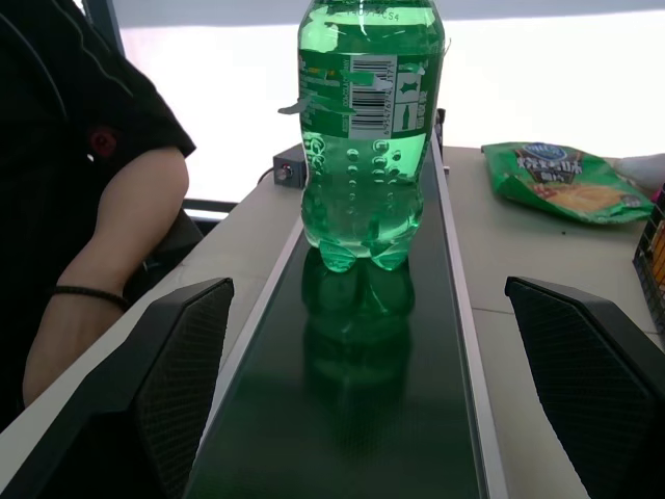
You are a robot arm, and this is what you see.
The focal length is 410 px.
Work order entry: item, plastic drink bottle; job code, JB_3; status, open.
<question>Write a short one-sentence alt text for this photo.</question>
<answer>A clear green plastic bottle stands on a dark, shiny strip between two black gripper jaws, with a green snack packet off to the right.</answer>
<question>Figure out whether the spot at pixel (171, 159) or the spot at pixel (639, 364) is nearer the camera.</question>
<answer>spot at pixel (639, 364)</answer>
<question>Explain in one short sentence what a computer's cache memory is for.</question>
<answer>Cache memory keeps frequently used data close to the processor so it can be reached more quickly.</answer>
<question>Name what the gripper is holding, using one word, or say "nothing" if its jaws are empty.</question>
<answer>Nothing</answer>
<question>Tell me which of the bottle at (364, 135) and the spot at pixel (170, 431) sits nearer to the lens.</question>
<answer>spot at pixel (170, 431)</answer>
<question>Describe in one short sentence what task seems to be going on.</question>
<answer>The gripper seems to be lined up to approach or pick up the plastic bottle in front of it.</answer>
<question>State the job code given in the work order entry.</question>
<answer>JB_3</answer>
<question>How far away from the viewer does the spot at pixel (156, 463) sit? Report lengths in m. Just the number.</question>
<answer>0.061</answer>
